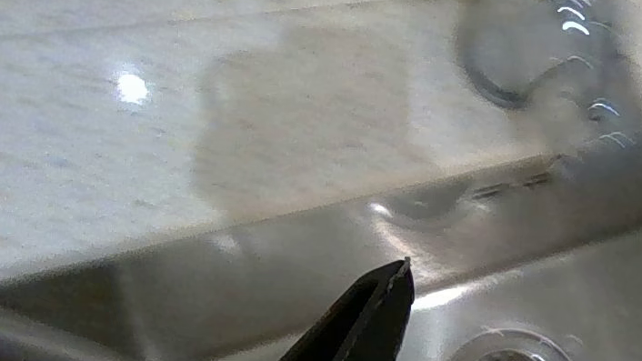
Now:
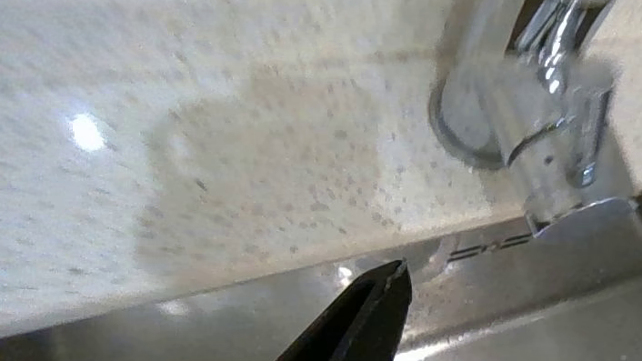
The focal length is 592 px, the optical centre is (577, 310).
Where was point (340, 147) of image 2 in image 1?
[373, 88]
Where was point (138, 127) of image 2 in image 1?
[191, 71]
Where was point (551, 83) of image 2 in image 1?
[565, 19]
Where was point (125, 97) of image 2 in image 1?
[175, 42]
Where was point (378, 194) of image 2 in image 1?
[409, 131]
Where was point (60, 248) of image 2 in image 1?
[128, 182]
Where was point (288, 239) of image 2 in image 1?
[328, 175]
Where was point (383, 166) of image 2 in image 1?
[413, 106]
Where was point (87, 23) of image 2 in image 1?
out of view
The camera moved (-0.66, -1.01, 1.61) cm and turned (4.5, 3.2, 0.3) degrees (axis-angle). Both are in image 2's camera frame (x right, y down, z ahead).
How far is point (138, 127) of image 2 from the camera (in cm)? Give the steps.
In image 1: (191, 71)
Lens distortion: too large to triangulate
Estimated depth ≈ 23.8 cm
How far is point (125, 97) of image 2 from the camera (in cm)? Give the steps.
In image 1: (175, 42)
Lens distortion: too large to triangulate
Estimated depth ≈ 23.8 cm
